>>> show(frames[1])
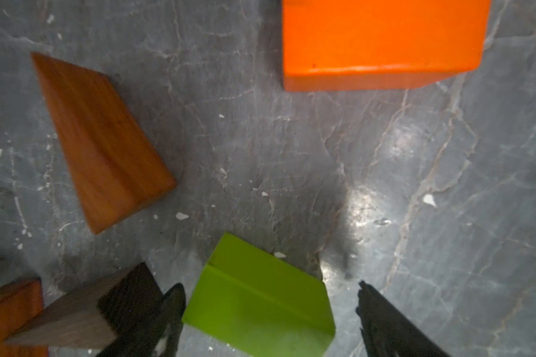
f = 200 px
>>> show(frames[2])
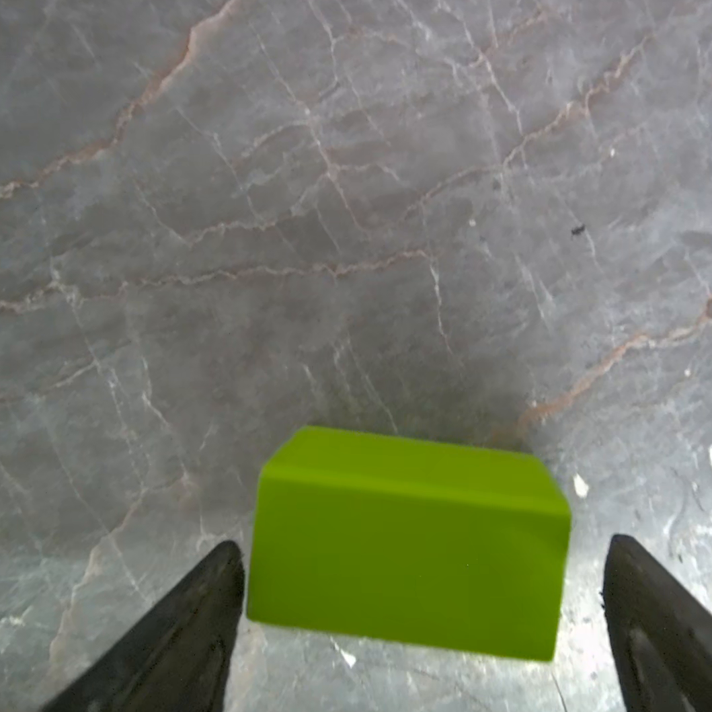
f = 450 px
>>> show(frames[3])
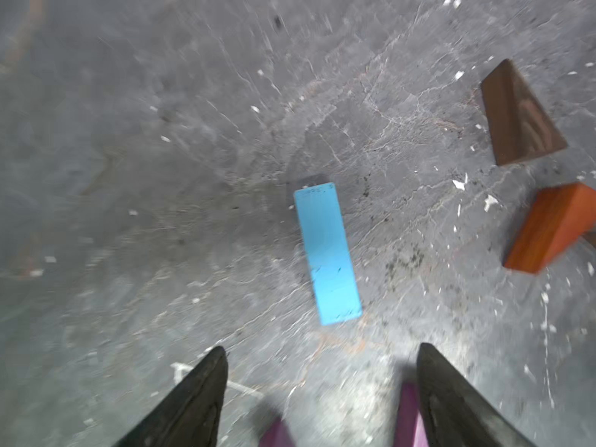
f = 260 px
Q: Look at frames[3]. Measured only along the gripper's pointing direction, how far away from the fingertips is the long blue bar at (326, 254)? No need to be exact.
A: roughly 80 mm
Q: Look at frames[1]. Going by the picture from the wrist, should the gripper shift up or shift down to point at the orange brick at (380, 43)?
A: up
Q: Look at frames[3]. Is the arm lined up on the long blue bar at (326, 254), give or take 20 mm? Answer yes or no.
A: yes
